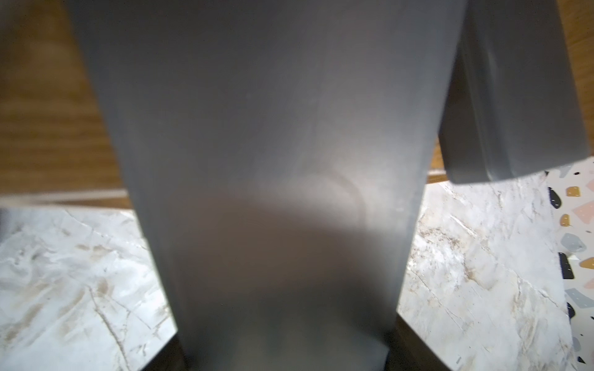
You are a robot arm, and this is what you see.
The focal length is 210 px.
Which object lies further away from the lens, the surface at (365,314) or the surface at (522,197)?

The surface at (522,197) is further.

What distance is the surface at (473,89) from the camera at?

3.0 in, roughly.

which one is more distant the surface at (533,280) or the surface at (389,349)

Looks like the surface at (533,280).

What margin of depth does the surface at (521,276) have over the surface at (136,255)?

7.3 in more distance.

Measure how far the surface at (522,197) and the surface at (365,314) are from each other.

About 21.5 in.

